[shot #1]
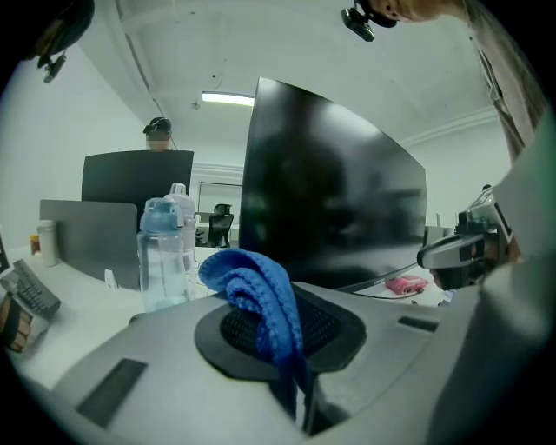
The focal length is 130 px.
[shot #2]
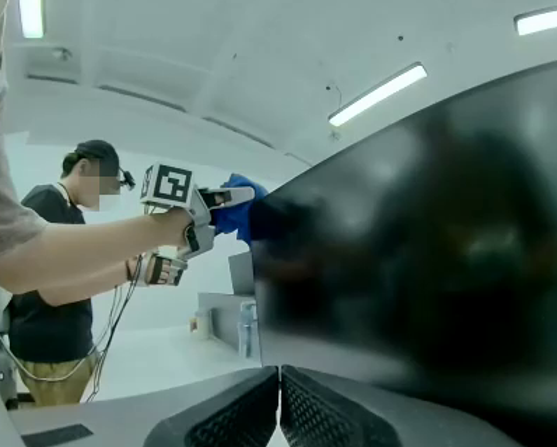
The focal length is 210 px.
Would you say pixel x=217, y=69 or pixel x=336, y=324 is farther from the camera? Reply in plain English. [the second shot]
Pixel x=217, y=69, by depth.
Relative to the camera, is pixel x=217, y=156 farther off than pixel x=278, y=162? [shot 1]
yes
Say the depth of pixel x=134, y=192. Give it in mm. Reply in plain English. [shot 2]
It's roughly 1909 millimeters from the lens.
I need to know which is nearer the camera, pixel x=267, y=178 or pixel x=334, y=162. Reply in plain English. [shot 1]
Should be pixel x=267, y=178.
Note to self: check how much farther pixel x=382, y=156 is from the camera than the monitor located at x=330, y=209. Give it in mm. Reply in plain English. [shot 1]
About 32 millimeters.
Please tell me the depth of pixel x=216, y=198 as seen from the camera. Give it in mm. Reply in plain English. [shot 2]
369 millimeters.
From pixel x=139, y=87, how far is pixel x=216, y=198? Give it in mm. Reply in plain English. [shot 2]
Best guess: 3157 millimeters.
